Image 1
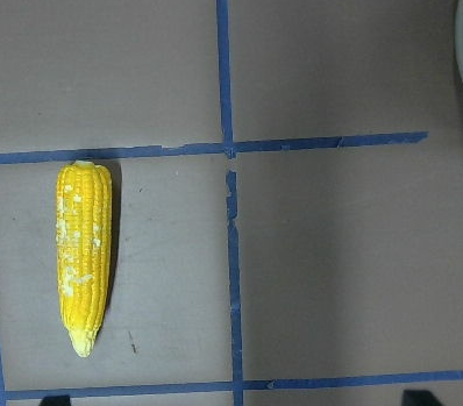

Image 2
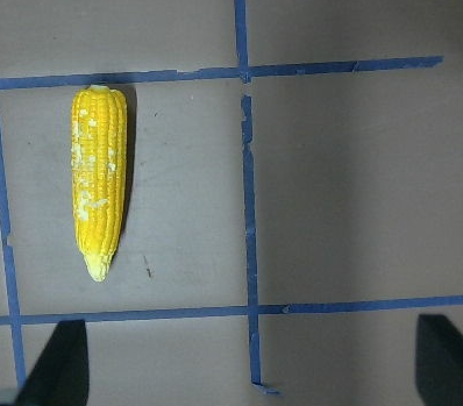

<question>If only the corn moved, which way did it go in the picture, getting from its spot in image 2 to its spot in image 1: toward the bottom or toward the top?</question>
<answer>Toward the bottom.</answer>
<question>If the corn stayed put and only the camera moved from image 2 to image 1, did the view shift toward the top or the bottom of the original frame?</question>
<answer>The top.</answer>
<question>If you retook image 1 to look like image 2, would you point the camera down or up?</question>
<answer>Down.</answer>
